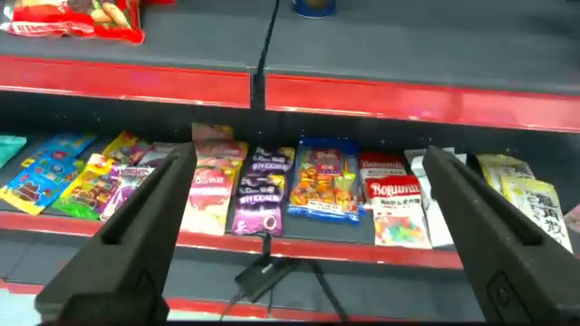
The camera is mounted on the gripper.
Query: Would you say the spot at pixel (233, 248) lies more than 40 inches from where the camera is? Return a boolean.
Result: False
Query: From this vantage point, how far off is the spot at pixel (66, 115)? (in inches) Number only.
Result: 33.4
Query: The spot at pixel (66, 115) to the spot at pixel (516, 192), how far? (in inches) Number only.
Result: 47.6
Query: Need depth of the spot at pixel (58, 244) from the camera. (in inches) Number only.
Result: 42.8
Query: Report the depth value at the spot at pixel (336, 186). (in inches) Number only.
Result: 27.7
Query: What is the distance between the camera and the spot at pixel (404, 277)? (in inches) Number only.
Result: 38.3
